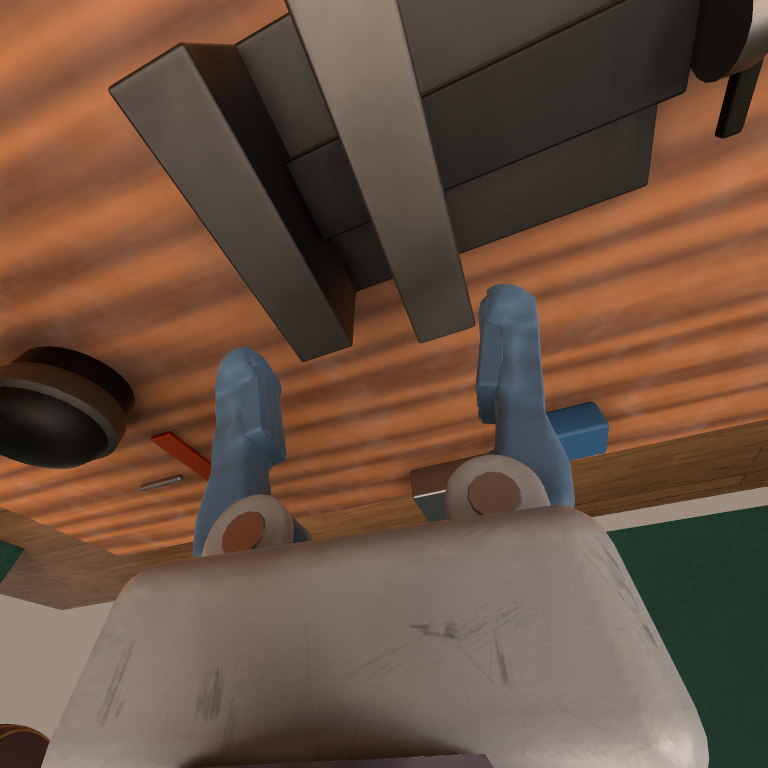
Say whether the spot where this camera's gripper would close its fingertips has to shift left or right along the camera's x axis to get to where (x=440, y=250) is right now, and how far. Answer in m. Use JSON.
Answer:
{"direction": "right", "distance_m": 0.032}

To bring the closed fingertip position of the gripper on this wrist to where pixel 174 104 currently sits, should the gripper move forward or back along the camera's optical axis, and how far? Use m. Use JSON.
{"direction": "forward", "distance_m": 0.026}

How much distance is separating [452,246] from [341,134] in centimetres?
6.7

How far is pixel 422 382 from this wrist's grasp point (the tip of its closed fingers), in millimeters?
273

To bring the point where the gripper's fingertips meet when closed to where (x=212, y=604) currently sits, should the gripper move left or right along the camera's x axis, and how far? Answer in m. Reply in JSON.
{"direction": "left", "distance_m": 0.019}

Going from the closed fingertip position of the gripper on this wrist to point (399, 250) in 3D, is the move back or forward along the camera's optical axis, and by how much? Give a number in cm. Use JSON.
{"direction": "forward", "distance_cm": 4.9}

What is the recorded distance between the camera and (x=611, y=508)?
2379 millimetres

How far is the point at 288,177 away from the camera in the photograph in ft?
0.687

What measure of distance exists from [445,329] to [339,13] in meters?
0.136

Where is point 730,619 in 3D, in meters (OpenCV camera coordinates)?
(2.073, 1.409, 2.101)

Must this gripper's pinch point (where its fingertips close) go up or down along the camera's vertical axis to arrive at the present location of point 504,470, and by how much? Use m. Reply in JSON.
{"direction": "down", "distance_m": 0.031}

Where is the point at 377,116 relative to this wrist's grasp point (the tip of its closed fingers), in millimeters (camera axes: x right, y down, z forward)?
(2, -88, 12)

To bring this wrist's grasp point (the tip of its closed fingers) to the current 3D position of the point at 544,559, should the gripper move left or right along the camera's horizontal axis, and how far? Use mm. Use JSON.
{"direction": "right", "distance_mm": 23}

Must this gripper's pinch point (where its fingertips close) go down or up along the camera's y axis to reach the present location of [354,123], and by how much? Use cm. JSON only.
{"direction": "up", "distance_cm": 8.6}

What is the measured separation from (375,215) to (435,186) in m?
0.029

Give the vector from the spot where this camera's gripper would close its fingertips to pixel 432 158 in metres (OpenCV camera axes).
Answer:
(0.024, -0.078, 0.022)

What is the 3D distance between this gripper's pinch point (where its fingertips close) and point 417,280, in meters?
0.074

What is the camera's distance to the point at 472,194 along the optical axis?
0.243 meters

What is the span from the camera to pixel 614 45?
0.176m

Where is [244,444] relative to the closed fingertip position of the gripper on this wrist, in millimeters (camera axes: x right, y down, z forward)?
(-32, 31, -30)
